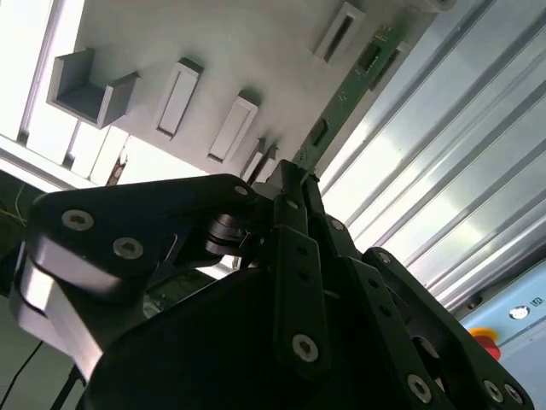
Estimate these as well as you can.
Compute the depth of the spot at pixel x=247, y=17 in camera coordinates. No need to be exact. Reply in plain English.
Approximately 22 cm.
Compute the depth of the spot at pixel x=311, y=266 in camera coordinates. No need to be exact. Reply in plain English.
Approximately 9 cm.
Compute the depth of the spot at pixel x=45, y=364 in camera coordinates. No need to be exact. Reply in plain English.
Approximately 140 cm.
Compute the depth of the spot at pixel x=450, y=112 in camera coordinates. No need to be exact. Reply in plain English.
Approximately 26 cm.
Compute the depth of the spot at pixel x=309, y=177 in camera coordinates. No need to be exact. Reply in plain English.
Approximately 16 cm.
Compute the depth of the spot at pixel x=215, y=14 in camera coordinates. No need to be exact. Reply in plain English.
Approximately 22 cm.
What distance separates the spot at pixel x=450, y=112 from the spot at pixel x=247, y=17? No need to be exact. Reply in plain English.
I get 16 cm.
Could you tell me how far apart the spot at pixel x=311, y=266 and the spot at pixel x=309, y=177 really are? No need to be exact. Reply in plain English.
The distance is about 8 cm.
